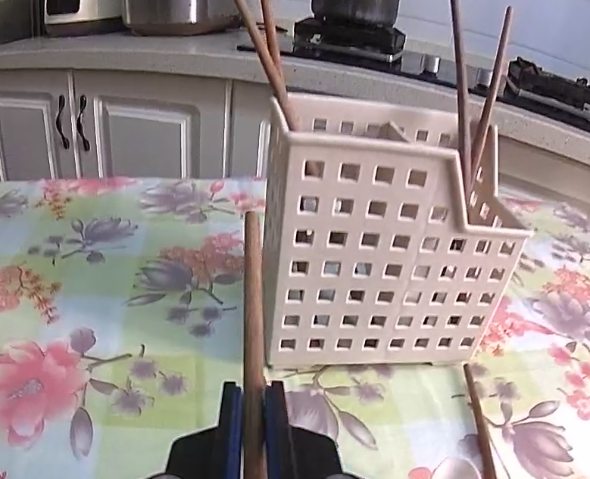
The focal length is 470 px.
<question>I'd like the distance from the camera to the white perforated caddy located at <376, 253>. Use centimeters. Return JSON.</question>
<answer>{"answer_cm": 23.9}</answer>
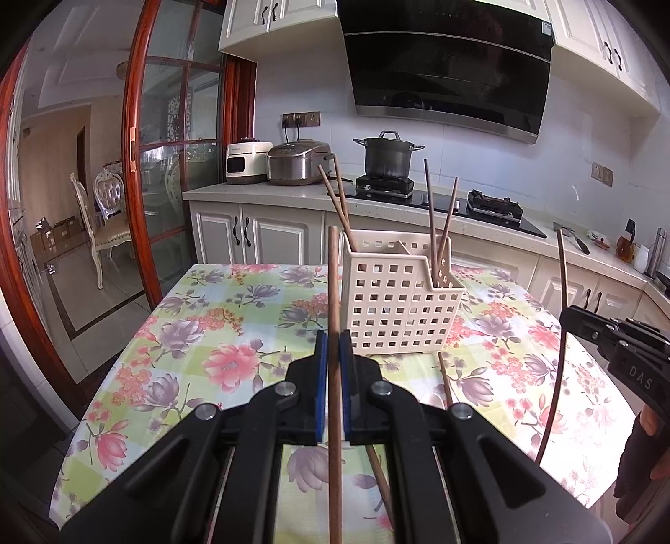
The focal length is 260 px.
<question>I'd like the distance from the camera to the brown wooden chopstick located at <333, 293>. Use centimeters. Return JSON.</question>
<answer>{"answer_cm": 15.2}</answer>
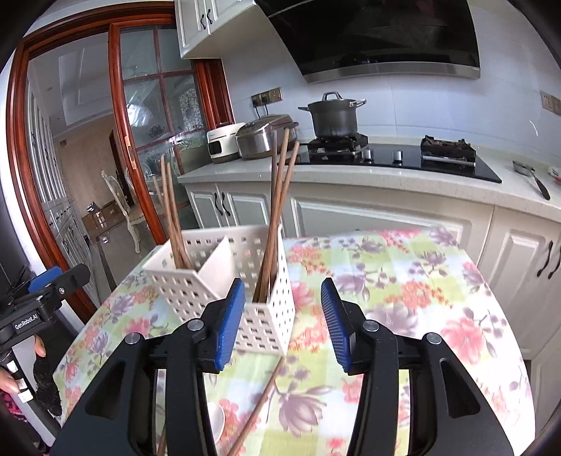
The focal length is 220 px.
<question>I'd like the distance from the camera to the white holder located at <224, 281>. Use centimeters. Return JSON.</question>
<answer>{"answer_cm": 24.6}</answer>
